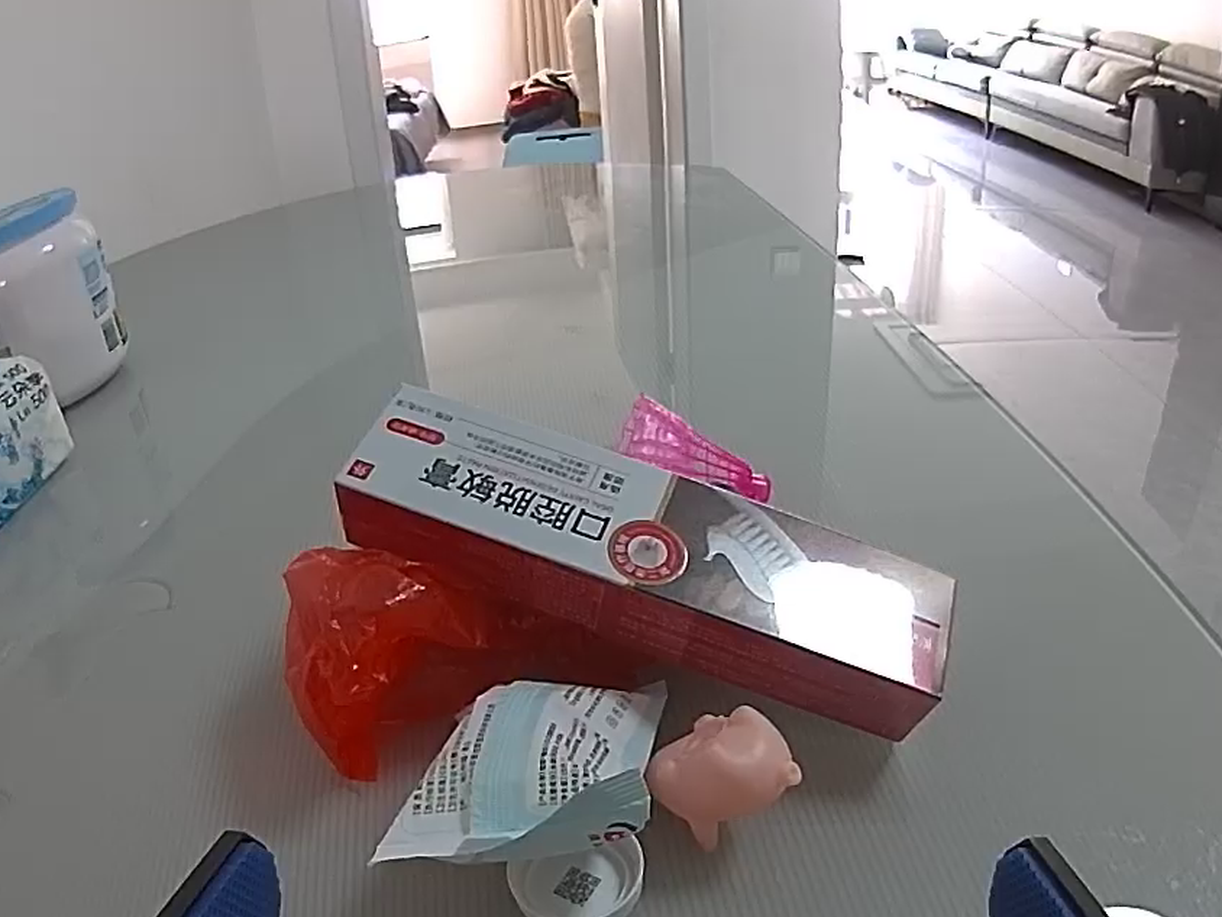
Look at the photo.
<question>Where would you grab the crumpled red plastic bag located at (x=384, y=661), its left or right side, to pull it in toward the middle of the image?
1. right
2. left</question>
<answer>1. right</answer>
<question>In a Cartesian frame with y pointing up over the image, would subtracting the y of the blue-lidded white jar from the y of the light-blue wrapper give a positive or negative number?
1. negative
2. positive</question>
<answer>1. negative</answer>
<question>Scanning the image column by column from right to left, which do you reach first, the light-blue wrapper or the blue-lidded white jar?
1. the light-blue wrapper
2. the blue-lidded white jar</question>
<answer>1. the light-blue wrapper</answer>
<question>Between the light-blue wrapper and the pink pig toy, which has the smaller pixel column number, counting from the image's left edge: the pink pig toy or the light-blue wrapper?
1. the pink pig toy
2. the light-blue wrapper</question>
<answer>2. the light-blue wrapper</answer>
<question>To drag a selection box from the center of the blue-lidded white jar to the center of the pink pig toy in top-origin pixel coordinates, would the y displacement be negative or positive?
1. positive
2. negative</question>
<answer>1. positive</answer>
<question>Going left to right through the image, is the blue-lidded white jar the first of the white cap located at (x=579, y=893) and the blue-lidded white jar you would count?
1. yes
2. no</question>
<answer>1. yes</answer>
